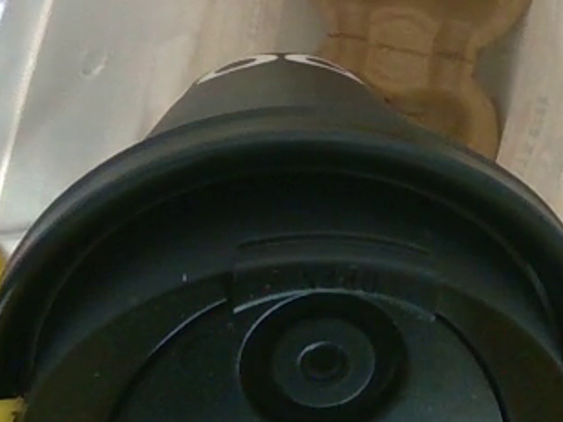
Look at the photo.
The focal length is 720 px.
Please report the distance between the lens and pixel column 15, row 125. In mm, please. 139 mm, roughly.
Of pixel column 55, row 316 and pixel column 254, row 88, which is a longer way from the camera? The more distant is pixel column 254, row 88.
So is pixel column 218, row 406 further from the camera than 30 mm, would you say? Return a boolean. True
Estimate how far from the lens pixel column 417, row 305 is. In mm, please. About 75 mm from the camera.
